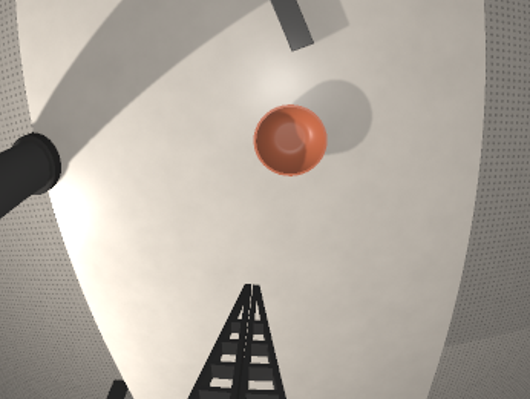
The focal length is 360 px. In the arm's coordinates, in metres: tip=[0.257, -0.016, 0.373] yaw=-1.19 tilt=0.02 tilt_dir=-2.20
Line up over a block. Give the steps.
Block: at (292, 18)
Spot straight below the gripper: (267, 147)
Error right in the picture ~ 0.023 m
Error up in the picture ~ 0.152 m
Picture right, in the arm's axes = (cos(yaw), sin(yaw)) = (cos(-1.19), sin(-1.19)) = (0.372, -0.928)
Picture up, in the arm's axes = (-sin(yaw), cos(yaw)) = (0.928, 0.372)
Move = error right * picture right + error up * picture up = 0.023 * (0.372, -0.928) + 0.152 * (0.928, 0.372) = (0.150, 0.035) m
New position = tip + move = (0.257, -0.016) + (0.150, 0.035) = (0.407, 0.019) m
Distance to move = sqrt(0.150**2 + 0.035**2) = 0.154 m
Lined up before moving (within 0.02 m)? 0.154 >= 0.02, so no
